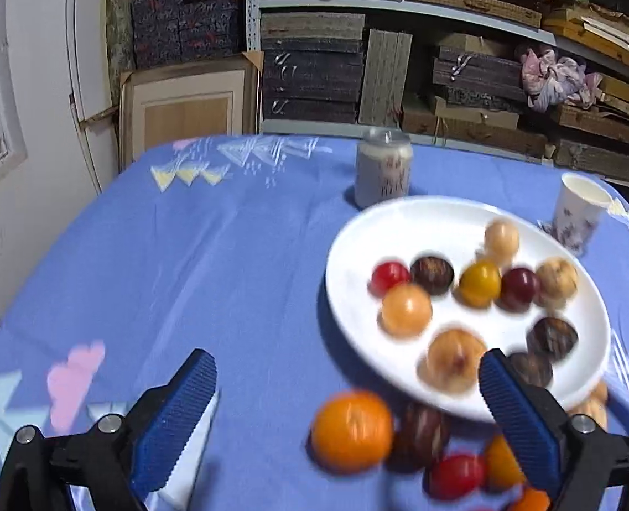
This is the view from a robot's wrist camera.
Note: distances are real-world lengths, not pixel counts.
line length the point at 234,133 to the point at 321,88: 37.6 cm
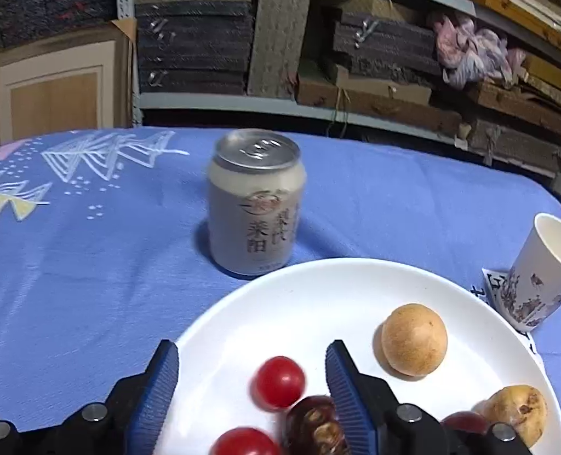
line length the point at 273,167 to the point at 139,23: 108.5 cm
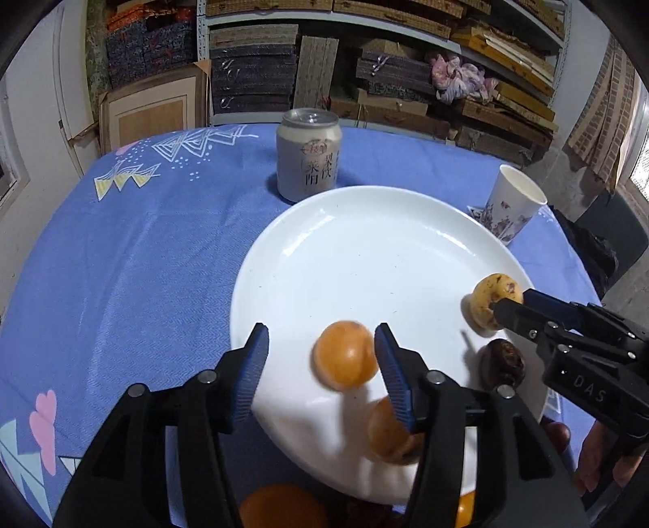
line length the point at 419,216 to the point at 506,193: 11.3 cm
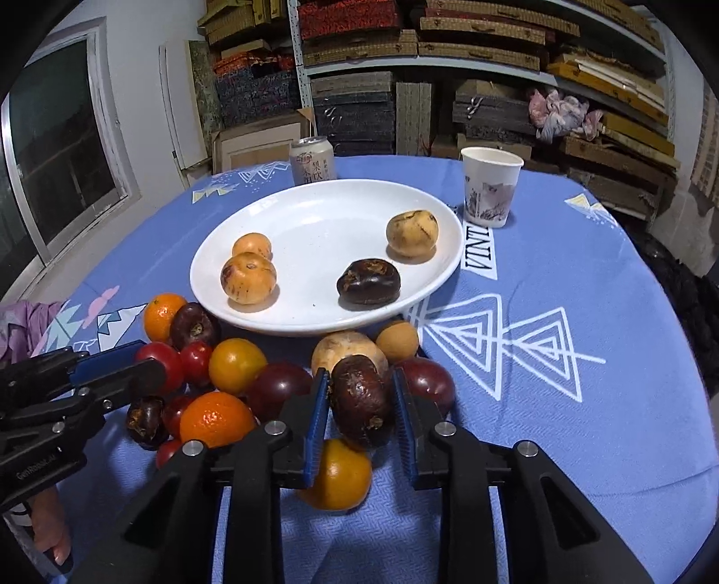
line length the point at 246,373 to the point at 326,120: 137.8 cm
